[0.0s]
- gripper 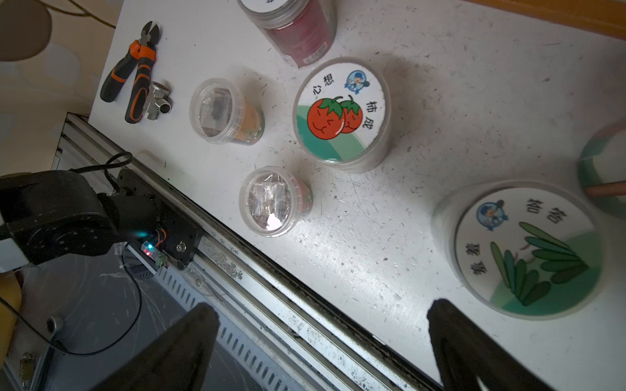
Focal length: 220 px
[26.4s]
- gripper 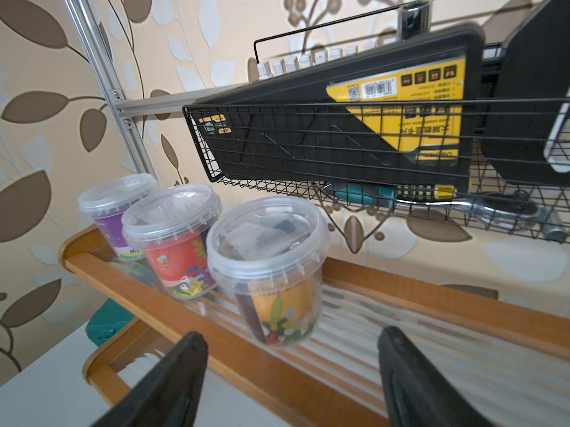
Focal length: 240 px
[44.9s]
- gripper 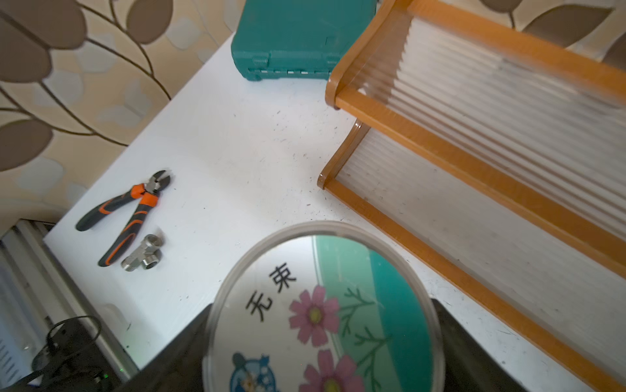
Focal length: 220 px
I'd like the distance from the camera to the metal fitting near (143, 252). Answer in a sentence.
It's about 13 inches away.
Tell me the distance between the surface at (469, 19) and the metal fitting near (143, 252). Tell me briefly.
roughly 19 inches
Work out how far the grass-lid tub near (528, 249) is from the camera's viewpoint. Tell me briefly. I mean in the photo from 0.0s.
Around 5 inches.
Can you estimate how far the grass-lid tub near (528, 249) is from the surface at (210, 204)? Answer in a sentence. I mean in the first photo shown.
That's roughly 14 inches.
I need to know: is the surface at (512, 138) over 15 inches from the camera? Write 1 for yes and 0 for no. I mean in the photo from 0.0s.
0
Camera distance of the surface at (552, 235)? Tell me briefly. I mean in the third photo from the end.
About 5 inches.
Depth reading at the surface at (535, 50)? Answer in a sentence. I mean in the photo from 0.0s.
I'd estimate 8 inches.
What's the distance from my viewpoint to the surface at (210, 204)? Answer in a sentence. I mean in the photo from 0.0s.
The camera is 13 inches from the surface at (210, 204).
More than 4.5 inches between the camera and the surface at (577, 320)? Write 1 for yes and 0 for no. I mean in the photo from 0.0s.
1
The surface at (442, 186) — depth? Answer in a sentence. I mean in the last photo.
I'd estimate 13 inches.
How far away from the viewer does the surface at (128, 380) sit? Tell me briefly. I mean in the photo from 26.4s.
Close to 11 inches.
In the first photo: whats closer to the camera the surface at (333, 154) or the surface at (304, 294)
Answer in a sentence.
The surface at (333, 154) is closer.
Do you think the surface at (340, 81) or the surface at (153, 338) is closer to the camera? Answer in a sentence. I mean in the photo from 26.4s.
I'd say the surface at (340, 81).
